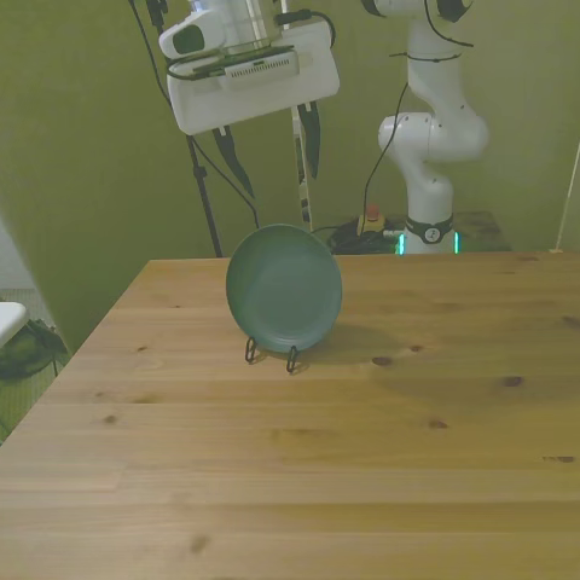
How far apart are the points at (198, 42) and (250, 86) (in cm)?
7.0
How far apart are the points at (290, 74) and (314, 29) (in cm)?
5.5
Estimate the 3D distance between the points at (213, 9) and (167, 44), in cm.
5.9
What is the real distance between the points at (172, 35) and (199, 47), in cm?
2.8
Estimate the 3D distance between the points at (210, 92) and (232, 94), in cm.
2.4
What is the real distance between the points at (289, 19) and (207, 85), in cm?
11.8
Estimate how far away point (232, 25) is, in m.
0.483
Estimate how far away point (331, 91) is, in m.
0.572
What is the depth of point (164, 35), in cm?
47.9
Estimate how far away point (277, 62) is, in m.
0.538
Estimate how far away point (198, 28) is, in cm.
48.2
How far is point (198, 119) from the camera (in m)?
0.539
